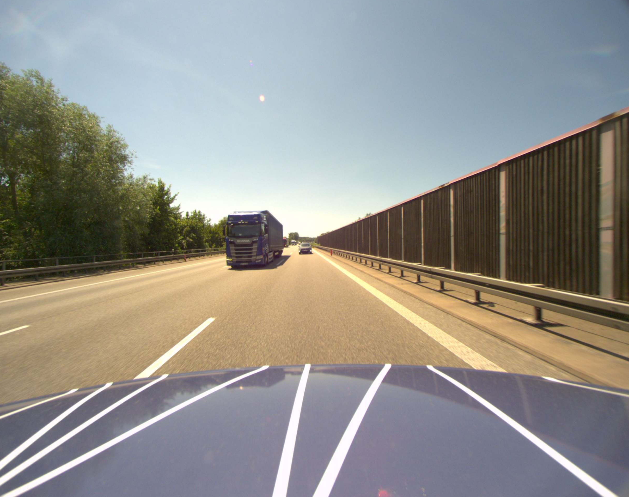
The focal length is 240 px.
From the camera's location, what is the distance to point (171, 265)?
2123cm

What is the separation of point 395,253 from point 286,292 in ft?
24.4

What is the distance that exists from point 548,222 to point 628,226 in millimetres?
1174

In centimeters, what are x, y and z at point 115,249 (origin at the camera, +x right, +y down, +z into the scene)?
(-1709, 13, 1989)

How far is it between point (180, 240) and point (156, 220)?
5.03 metres

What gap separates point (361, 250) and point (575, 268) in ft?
53.4

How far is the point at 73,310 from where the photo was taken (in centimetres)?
639

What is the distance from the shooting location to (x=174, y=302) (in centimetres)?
703

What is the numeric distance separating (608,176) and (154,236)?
3187cm

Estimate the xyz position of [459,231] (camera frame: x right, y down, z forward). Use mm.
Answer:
(4562, -538, 7606)

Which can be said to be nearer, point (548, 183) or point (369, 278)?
point (548, 183)

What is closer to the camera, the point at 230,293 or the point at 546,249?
the point at 546,249

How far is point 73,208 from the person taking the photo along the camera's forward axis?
16.2m

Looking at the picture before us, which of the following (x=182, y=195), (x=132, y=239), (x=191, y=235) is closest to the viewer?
(x=132, y=239)

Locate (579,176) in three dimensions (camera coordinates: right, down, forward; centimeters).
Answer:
(476, -129, 438)

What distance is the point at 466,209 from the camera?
23.8 ft

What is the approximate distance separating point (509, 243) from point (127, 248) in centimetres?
2799

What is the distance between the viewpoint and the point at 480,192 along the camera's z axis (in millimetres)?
6729

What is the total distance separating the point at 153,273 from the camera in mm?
14967

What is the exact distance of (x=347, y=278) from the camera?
10635mm

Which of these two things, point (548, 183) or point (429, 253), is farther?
point (429, 253)

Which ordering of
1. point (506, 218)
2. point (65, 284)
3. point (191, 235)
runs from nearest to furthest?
point (506, 218) → point (65, 284) → point (191, 235)

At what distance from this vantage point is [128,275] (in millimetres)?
14614
